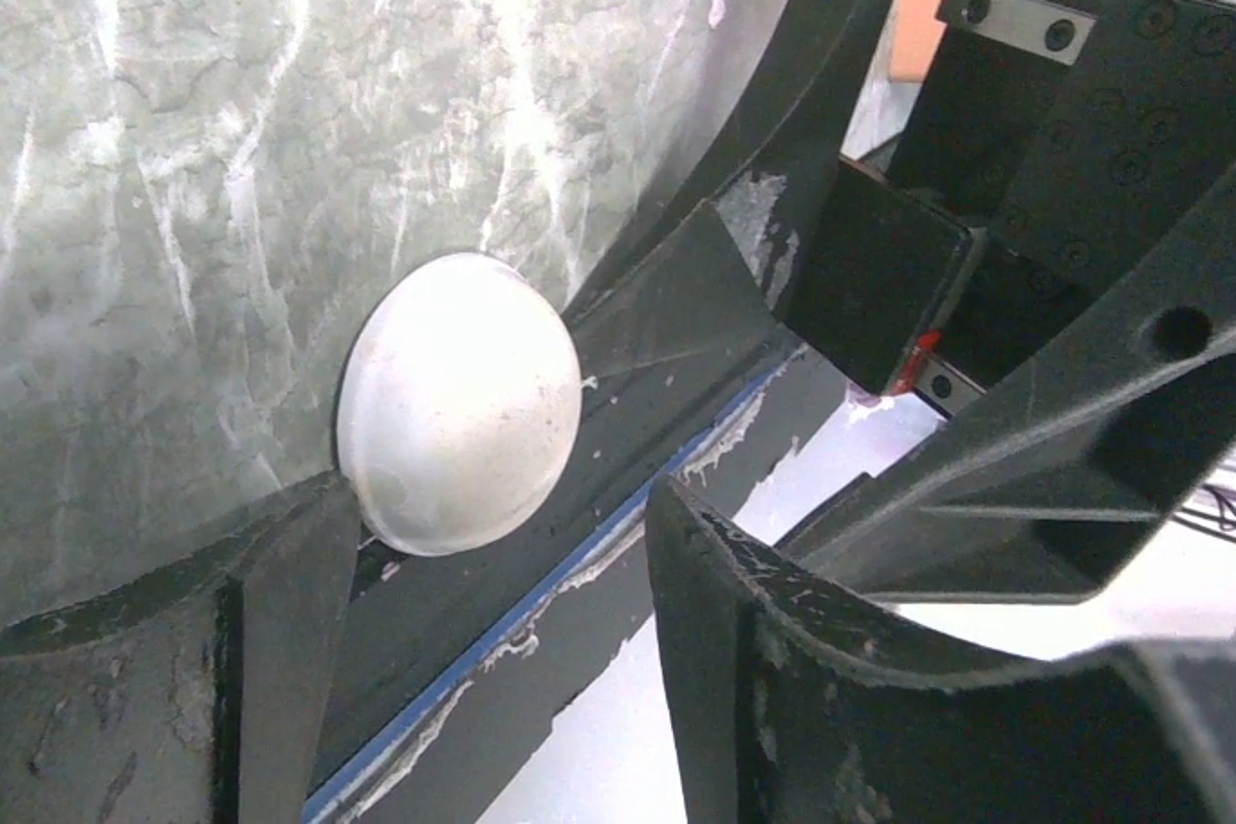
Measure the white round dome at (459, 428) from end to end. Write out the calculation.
Real size ~ 6.0 cm
Edge pixels: (459, 255), (459, 550)
Apparent size = 550 - 255 = 295 px
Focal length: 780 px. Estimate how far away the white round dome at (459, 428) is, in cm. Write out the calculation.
Depth = focal length * real size / apparent size = 780 * 6.0 / 295 = 15.9 cm
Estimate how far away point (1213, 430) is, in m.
0.134
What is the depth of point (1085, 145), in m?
0.149
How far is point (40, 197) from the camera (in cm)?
9.8
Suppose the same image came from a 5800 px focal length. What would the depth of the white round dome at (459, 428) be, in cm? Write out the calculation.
Depth = focal length * real size / apparent size = 5800 * 6.0 / 295 = 118.0 cm
